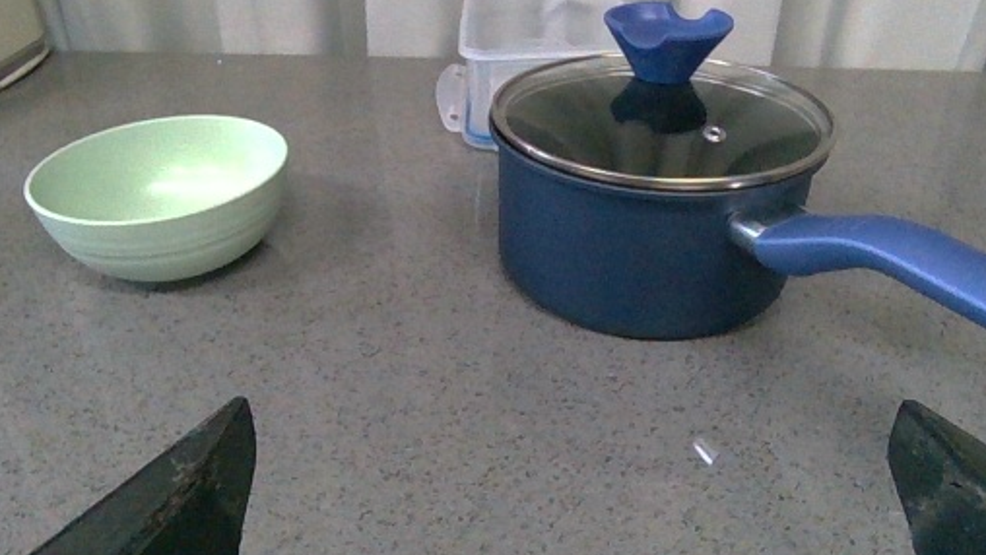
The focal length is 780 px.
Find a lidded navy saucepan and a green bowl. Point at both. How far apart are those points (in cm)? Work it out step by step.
Lidded navy saucepan: pixel (657, 228), depth ≈ 34.0 cm
Green bowl: pixel (156, 195), depth ≈ 47.6 cm
Offset in the image plane ≈ 28.1 cm
Depth offset = 47.6 − 34.0 = 13.6 cm
Total distance = √(offset in the image plane² + depth offset²) = √(28.1² + 13.6²) = 31.2 cm
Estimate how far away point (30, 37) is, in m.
0.733
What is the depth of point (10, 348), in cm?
37.2
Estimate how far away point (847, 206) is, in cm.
49.9
